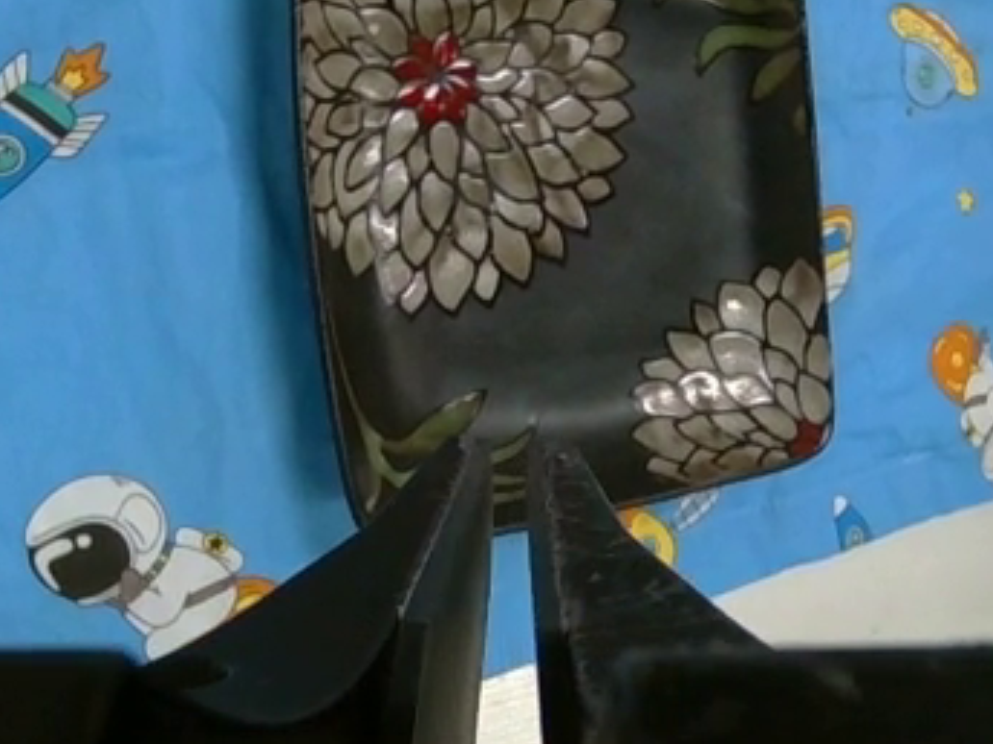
The white astronaut helmet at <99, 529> is where the plate at <555, 111> has to end up. Which way does it move, left or right?
[A] left
[B] right
-> [A] left
Is the width of the white astronaut helmet under 9 cm?
[A] Yes
[B] No
-> [A] Yes
Which direction in the image, down or up, should the plate at <555, 111> be moved toward the white astronaut helmet?
[A] up
[B] down
-> [B] down
